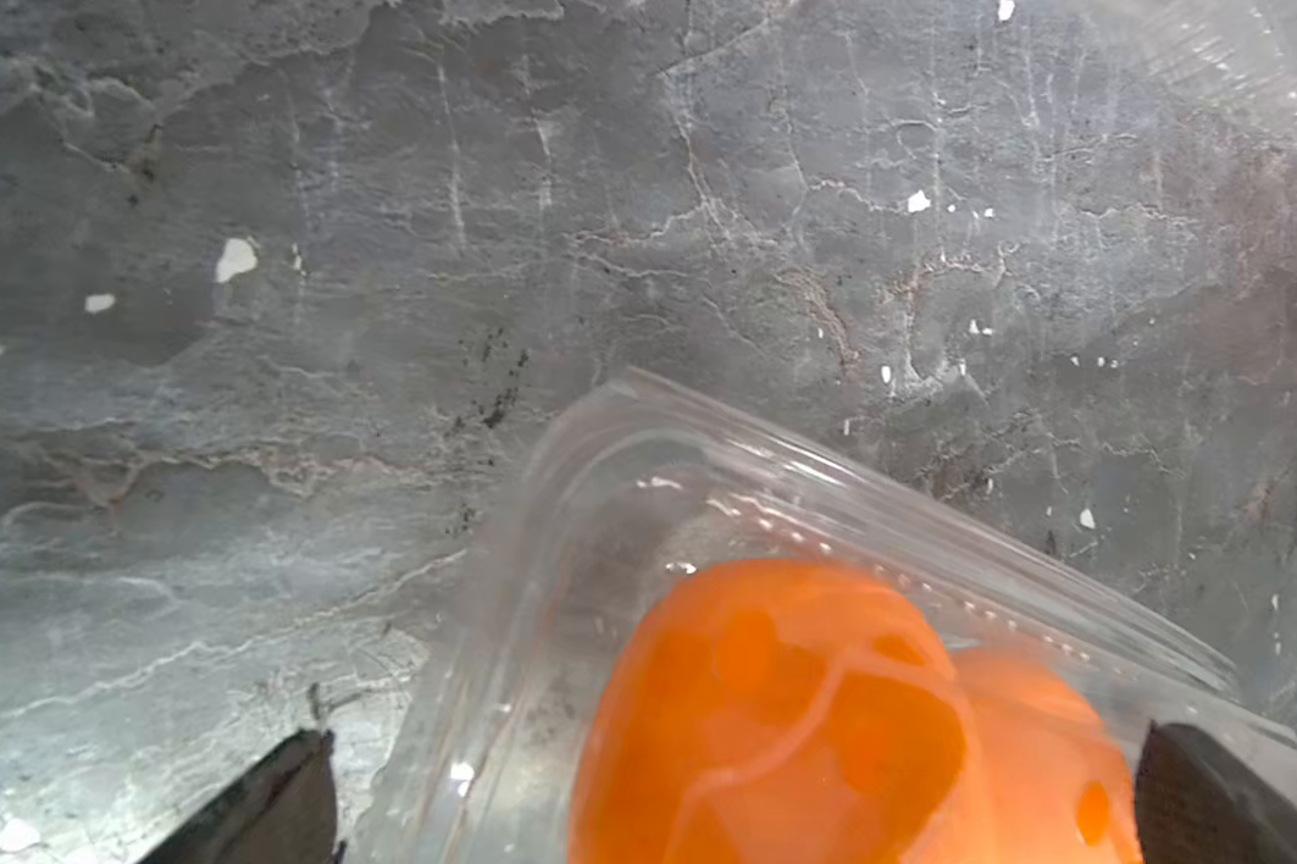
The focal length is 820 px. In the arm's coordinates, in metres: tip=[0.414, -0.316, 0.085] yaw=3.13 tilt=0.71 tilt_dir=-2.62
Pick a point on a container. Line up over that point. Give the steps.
Container: pixel (548, 583)
Spot straight below the gripper: (526, 586)
Error right in the image ~ 0.004 m
Error up in the image ~ -0.001 m
Image right, in the arm's axes = (cos(yaw), sin(yaw)) = (cos(3.13), sin(3.13)) = (-1.000, 0.012)
Image up, in the arm's axes = (-sin(yaw), cos(yaw)) = (-0.012, -1.000)
Move = error right * image right + error up * image up = 0.004 * (-1.000, 0.012) + (-0.001) * (-0.012, -1.000) = (-0.004, 0.001) m
Target = tip + move = (0.414, -0.316) + (-0.004, 0.001) = (0.410, -0.315) m
Length of the move = sqrt((-0.004)**2 + 0.001**2) = 0.004 m
Lined up before moving (within 0.02 m)? 0.004 < 0.02, so yes
